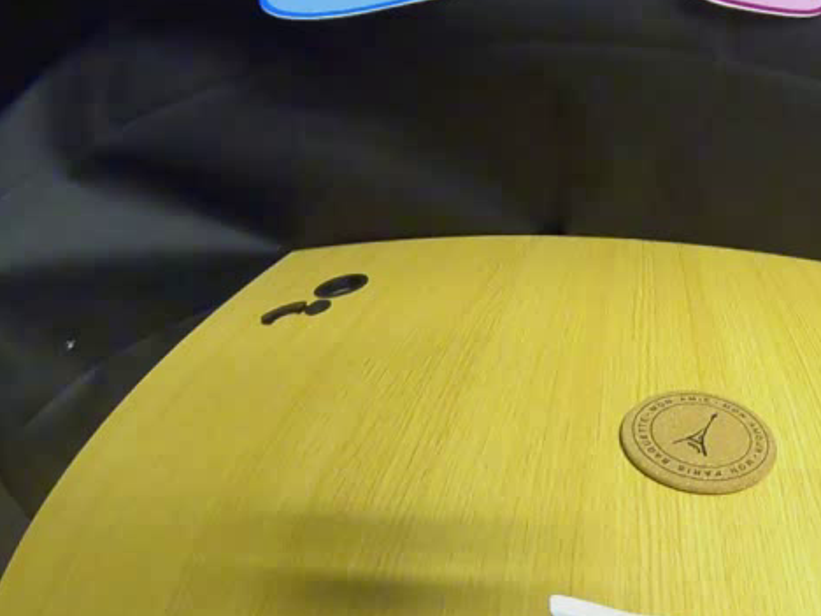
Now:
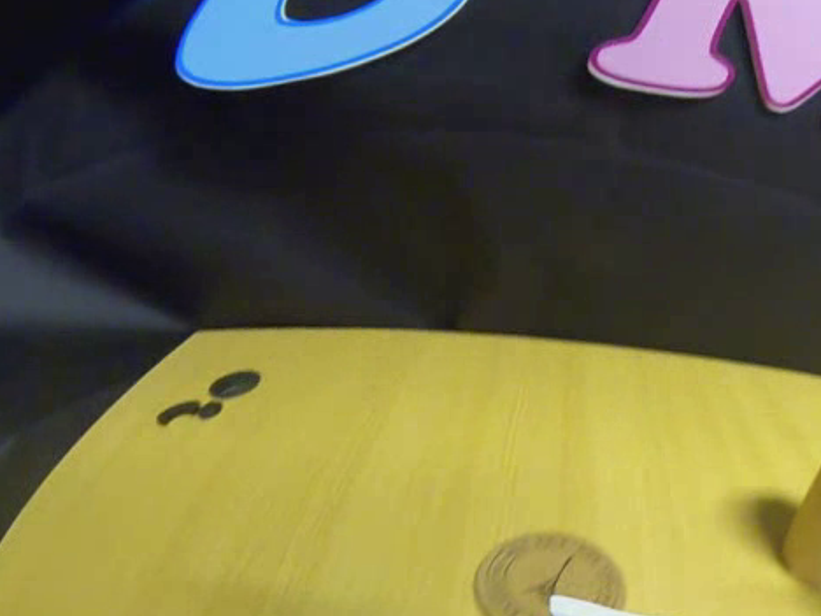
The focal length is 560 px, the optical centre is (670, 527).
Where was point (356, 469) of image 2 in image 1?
[483, 347]
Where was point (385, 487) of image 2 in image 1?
[515, 361]
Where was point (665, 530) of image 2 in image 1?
[806, 401]
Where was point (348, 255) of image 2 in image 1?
[455, 162]
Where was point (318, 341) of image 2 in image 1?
[423, 249]
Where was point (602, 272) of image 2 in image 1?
[715, 174]
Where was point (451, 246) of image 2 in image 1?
[562, 150]
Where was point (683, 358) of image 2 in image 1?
[795, 262]
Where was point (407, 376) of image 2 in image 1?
[524, 272]
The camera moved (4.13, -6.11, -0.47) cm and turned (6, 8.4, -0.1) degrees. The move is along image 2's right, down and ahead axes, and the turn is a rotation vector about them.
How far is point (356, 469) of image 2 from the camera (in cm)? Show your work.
In image 1: (483, 347)
Lens distortion: too large to triangulate
Depth ≈ 36.8 cm
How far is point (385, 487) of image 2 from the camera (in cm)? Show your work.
In image 1: (515, 361)
Lens distortion: too large to triangulate
Depth ≈ 36.2 cm
